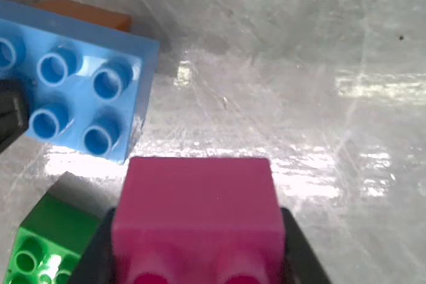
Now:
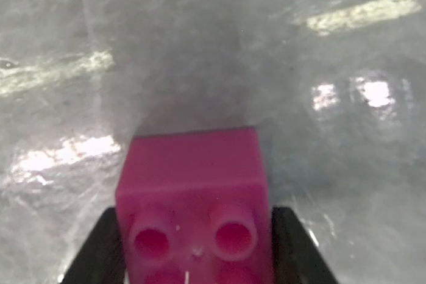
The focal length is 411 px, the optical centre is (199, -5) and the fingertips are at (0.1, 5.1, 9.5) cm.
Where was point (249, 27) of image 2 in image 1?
out of view
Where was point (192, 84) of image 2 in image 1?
[424, 112]
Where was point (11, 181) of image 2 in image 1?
[273, 146]
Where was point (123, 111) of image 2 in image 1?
[368, 119]
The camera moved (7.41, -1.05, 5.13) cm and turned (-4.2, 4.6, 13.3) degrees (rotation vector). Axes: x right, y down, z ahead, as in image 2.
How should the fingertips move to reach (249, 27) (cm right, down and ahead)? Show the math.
Match in image 1: out of view, so can't triangulate
Depth ≈ 9.7 cm
Right of the camera = (x - centre x) · depth / focal length = (249 - 199) · 9.7 / 411 = 1.2 cm
Down from the camera = (y - centre y) · depth / focal length = (27 - (-5)) · 9.7 / 411 = 0.8 cm
From the fingertips = (right, down, depth) - fingertips = (1.2, 0.8, 9.7) - (0.1, 5.1, 9.5) = (1.1, -4.3, 0.2) cm
Is that point where the fingertips would close? no
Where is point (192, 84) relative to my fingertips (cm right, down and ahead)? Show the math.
Match in image 1: (424, 112)
Lens distortion: small
Without the rotation = (424, 112) rotated by (4.2, -4.6, -13.3) degrees = (397, 28)
Shift in x = 397 - 192 = 205 px
Pixels from centre = 397 - 199 = 198 px
Depth = (focal length · move right - pixels from centre · move ahead) / shift = (411 · 7.41 - 198 · 5.13) / 205 = (3045.51 - 1015.74) / 205 = 2029.77 / 205 = 9.9 cm
Right of the camera = (x - centre x) · depth / focal length = (192 - 199) · 9.9 / 411 = -0.2 cm
Down from the camera = (y - centre y) · depth / focal length = (84 - (-5)) · 9.9 / 411 = 2.1 cm
From the fingertips = (right, down, depth) - fingertips = (-0.2, 2.1, 9.9) - (0.1, 5.1, 9.5) = (-0.3, -3.0, 0.4) cm
Is that point where the fingertips would close? no
